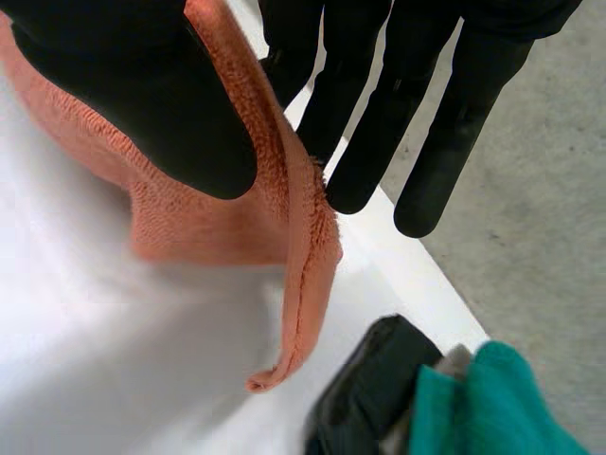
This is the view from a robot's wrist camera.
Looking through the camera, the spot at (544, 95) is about 51.3 centimeters away.
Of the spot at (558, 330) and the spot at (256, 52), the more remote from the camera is the spot at (256, 52).
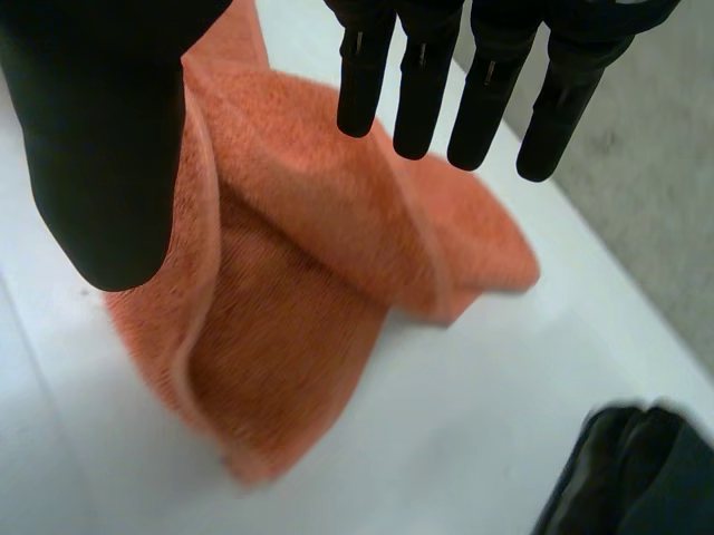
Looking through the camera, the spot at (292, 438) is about 18.1 centimeters away.
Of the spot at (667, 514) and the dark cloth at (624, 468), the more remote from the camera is the dark cloth at (624, 468).
